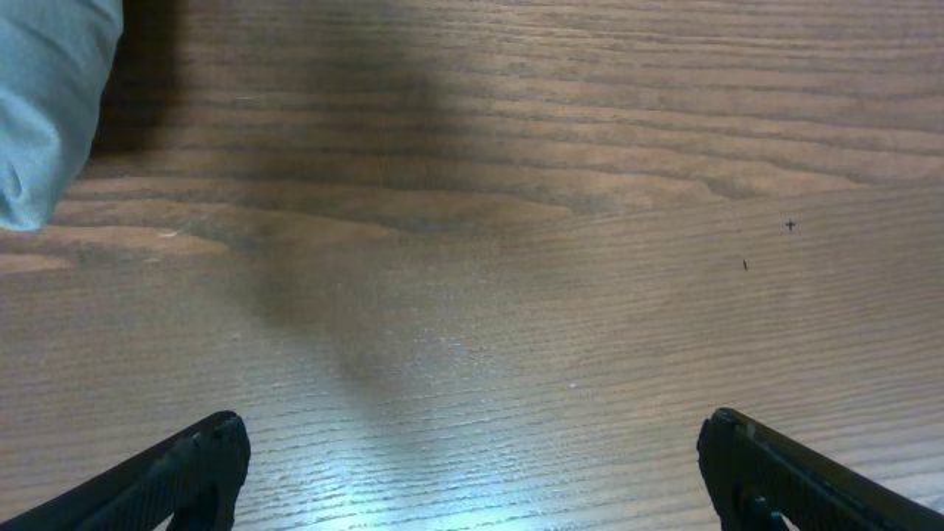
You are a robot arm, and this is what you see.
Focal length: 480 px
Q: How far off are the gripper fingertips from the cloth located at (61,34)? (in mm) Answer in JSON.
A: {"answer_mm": 159}
